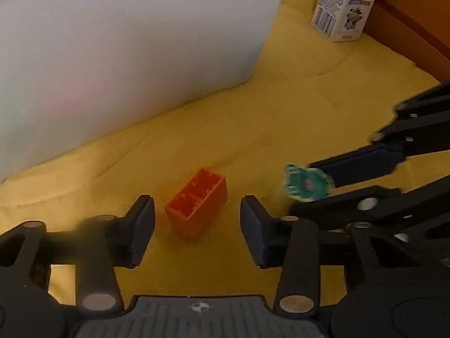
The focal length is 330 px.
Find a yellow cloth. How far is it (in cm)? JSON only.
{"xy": [331, 101], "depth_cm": 25.2}
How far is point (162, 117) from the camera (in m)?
0.220
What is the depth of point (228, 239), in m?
0.167
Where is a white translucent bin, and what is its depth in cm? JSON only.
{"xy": [90, 24], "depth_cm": 13.4}
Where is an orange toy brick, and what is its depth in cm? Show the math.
Pixel: (197, 204)
Edge pixels: (174, 231), (223, 177)
Apparent size = sqrt((223 - 174)^2 + (231 - 177)^2) = 73 px
Actual size ≈ 3.7 cm
Distance = focal length * actual size / apparent size = 330 * 3.7 / 73 = 16.7 cm
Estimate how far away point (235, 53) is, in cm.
22.1
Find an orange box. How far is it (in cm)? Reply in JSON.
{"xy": [421, 10], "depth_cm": 28.3}
